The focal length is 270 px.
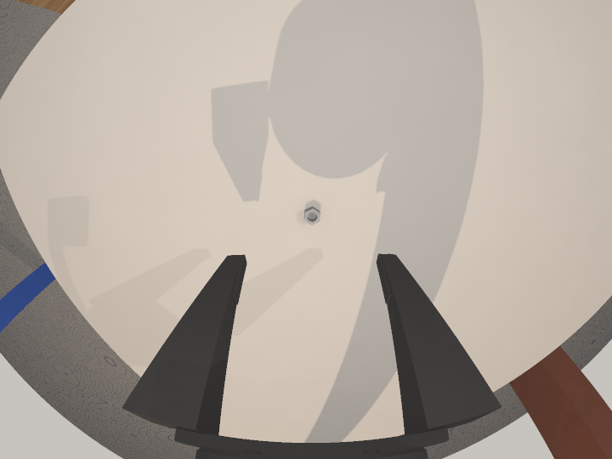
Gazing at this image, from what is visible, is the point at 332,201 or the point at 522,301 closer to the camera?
the point at 332,201

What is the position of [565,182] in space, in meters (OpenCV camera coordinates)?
(0.252, -0.046, 0.166)

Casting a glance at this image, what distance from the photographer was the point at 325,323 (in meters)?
0.20

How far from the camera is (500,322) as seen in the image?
0.740 ft

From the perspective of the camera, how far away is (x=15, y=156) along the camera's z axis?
132mm

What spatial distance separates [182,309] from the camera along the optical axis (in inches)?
7.69

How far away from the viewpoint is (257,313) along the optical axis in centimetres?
19.8

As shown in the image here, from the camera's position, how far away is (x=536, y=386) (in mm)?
664

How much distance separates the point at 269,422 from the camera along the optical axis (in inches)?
10.71

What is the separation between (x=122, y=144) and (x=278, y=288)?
15.2 centimetres

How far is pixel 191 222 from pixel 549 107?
0.991 feet

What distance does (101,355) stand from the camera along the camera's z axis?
1.29m

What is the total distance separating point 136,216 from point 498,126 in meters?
0.27

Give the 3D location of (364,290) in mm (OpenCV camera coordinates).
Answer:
(44, 46, 194)

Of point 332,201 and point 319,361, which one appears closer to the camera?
point 332,201

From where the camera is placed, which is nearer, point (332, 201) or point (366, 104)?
point (366, 104)

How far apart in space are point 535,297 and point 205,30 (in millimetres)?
394

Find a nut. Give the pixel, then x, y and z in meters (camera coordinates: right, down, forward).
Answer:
(315, 218), at (0.006, -0.007, 0.167)
